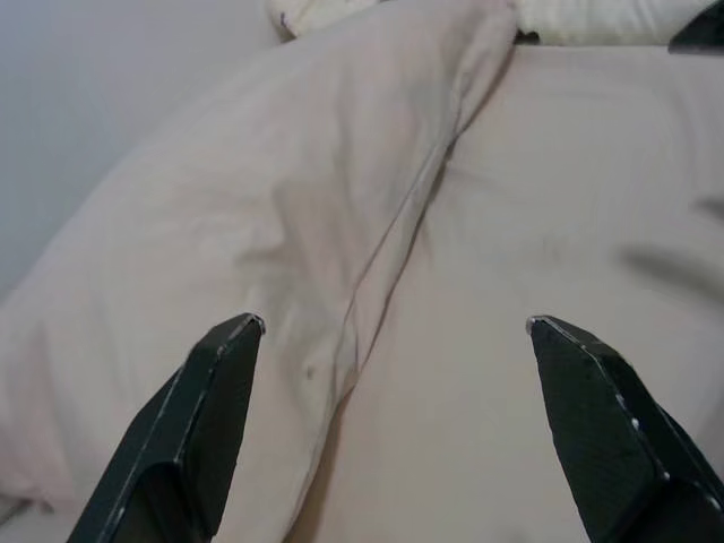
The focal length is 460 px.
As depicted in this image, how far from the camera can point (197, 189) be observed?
13.34 inches

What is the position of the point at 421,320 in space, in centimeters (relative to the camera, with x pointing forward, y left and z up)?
(34.3, -4.0, -3.7)

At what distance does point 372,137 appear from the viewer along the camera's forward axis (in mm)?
396

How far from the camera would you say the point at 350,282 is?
0.368 metres

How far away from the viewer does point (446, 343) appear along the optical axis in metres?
0.323

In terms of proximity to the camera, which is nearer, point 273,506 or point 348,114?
point 273,506

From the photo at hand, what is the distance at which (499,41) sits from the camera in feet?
1.623

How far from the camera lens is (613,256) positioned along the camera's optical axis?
313mm

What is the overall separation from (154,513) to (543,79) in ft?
1.681

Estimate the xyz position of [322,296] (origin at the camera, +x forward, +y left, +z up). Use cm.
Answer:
(34.5, 3.3, -2.0)

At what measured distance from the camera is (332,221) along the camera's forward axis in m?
0.368

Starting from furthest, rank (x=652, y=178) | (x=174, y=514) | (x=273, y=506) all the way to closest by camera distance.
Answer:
(x=652, y=178) → (x=273, y=506) → (x=174, y=514)

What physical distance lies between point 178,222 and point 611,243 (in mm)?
302

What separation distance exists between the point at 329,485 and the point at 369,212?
0.676ft

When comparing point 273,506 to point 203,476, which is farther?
point 273,506

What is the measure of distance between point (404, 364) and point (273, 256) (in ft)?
0.395

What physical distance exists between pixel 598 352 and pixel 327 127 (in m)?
0.340

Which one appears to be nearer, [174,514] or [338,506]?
[174,514]

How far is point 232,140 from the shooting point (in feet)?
1.207

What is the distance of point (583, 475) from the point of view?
87mm

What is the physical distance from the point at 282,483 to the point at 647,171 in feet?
1.107

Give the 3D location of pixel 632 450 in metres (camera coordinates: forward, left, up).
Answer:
(0.072, -0.042, -0.028)

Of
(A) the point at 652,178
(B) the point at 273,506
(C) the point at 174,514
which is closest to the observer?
(C) the point at 174,514
